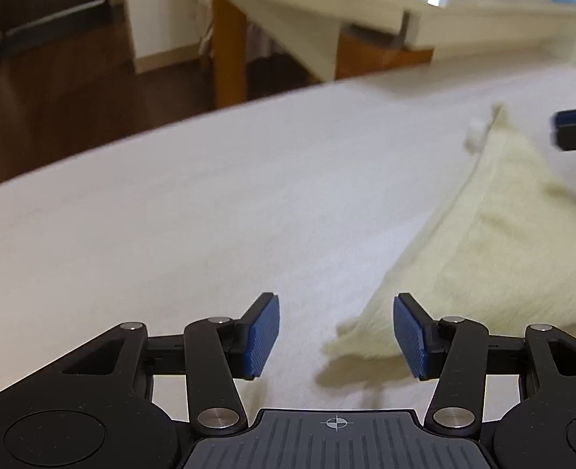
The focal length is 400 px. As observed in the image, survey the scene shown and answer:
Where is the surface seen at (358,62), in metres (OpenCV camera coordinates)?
(0.077, -0.193, 0.418)

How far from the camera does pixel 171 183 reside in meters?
0.278

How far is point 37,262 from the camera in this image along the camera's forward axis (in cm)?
23.0

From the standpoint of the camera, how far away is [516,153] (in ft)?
0.929

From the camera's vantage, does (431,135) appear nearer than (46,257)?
No

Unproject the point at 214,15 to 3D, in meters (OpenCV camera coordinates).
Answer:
(-0.202, -0.551, 0.904)

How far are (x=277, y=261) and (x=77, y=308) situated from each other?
0.124 meters

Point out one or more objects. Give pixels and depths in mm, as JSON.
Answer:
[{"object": "cream towel", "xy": [512, 237], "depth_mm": 224}, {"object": "white tabletop", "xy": [131, 194], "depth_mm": 271}]

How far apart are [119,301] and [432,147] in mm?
256

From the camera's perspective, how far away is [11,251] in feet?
0.774

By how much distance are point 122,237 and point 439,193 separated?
0.219 m

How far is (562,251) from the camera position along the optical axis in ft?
0.691

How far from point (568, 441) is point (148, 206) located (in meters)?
0.264

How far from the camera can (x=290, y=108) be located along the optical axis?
1.122 feet

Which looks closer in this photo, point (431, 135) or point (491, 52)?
point (431, 135)

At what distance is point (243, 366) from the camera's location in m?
0.105

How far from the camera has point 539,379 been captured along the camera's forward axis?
0.063 meters
